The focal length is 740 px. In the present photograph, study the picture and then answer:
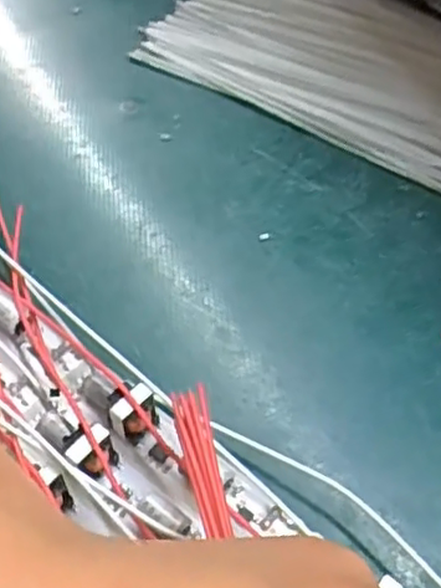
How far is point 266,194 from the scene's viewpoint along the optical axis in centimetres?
24.6

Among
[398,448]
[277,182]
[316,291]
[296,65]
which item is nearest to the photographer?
[398,448]

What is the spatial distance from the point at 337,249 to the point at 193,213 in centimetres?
4.8

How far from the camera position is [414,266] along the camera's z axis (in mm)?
227

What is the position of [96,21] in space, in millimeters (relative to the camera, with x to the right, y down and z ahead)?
(-51, -112, 306)

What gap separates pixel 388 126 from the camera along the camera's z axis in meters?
0.26

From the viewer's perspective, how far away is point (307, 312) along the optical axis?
0.713ft

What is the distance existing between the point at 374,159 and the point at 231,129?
0.170ft

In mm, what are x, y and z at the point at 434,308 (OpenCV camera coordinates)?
(63, 4, 217)

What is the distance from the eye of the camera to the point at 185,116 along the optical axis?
269 millimetres

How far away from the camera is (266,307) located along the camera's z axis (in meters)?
0.22

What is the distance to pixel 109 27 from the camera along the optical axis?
302 millimetres

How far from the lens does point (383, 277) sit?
225mm

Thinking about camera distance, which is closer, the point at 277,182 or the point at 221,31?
the point at 277,182

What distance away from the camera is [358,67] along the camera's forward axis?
274mm

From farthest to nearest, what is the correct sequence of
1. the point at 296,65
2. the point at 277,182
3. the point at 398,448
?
the point at 296,65
the point at 277,182
the point at 398,448

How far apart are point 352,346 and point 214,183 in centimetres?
7.6

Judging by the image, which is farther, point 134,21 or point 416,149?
point 134,21

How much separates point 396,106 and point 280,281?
85mm

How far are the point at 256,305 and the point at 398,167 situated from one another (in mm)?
75

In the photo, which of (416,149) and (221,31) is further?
(221,31)

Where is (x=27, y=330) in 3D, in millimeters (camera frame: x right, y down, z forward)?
(-54, 10, 210)

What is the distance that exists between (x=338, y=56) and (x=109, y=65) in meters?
0.09
